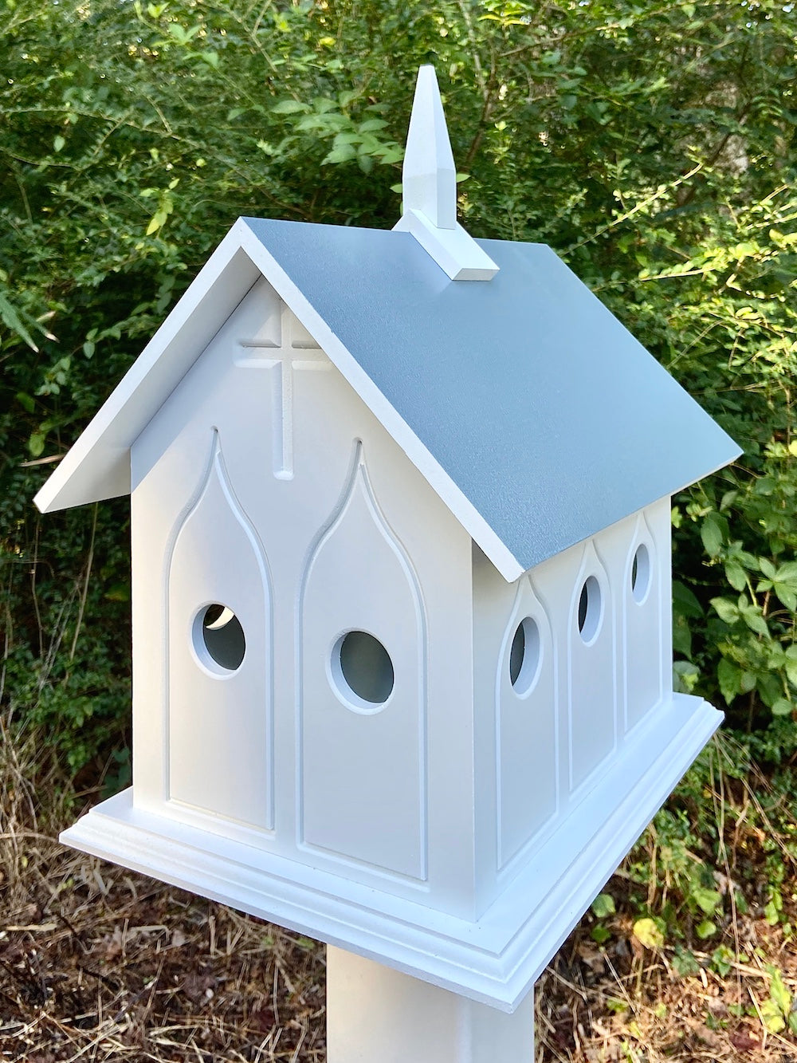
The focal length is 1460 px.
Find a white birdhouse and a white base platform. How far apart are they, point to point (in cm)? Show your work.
White birdhouse: at (400, 584), depth ≈ 71.3 cm
White base platform: at (406, 923), depth ≈ 71.4 cm
Gap in the image plane ≈ 16.6 cm
Depth gap = 71.4 − 71.3 = 0.1 cm
Total distance = √(gap in the image plane² + depth gap²) = √(16.6² + 0.1²) = 16.6 cm
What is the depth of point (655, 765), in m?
0.883
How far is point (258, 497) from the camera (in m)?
0.759
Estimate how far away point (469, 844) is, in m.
0.705
